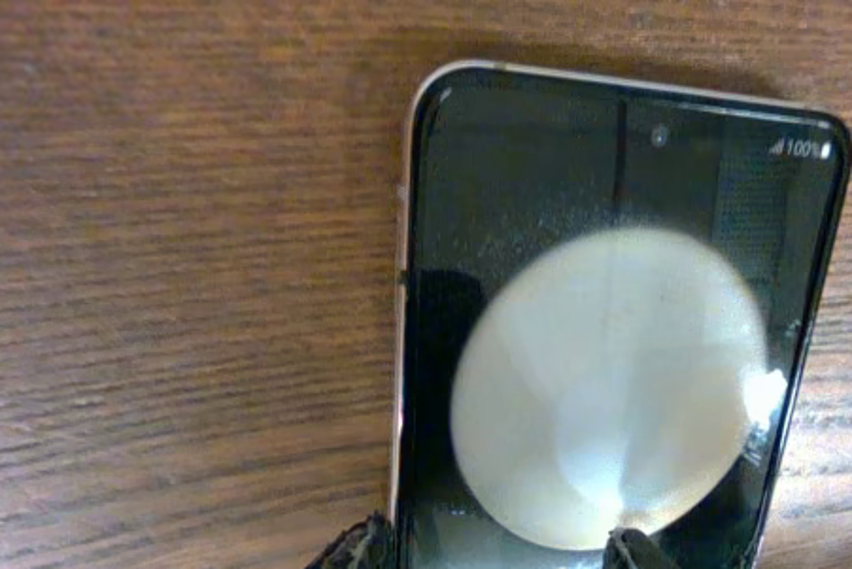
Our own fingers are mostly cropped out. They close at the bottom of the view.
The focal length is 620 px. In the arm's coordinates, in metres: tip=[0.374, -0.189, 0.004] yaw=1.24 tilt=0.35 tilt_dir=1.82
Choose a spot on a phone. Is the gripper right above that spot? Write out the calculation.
Phone: at (624, 205)
Spot straight below the gripper: (489, 531)
Error right in the picture ≈ 0.020 m
Error up in the picture ≈ 0.053 m
Picture right, in the arm's axes = (cos(yaw), sin(yaw)) = (cos(1.24), sin(1.24)) = (0.325, 0.946)
Picture up, in the arm's axes = (-sin(yaw), cos(yaw)) = (-0.946, 0.325)
Move = error right × picture right + error up × picture up = 0.020 × (0.325, 0.946) + 0.053 × (-0.946, 0.325) = (-0.044, 0.036) m
Goal = tip + move = (0.374, -0.189) + (-0.044, 0.036) = (0.330, -0.153) m
Length of the move = √((-0.044)² + 0.036²) = 0.057 m
Lined up (within 0.02 m)? 0.057 ≥ 0.02, so no
